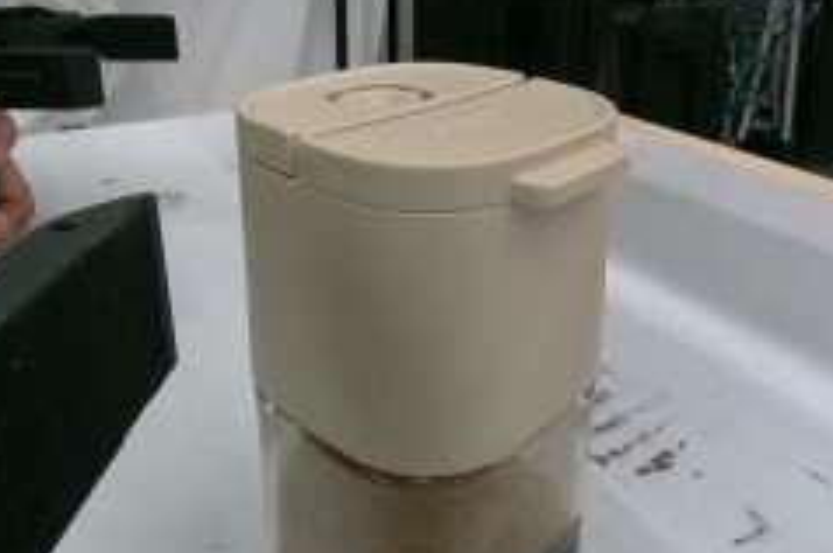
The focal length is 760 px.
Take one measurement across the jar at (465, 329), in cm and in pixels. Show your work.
True size ≈ 6.3 cm
Edges: (250, 329), (600, 329)
Size in pixels = 600 - 250 = 350 px
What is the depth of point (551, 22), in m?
2.260
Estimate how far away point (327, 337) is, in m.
0.120
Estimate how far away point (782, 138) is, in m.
2.471
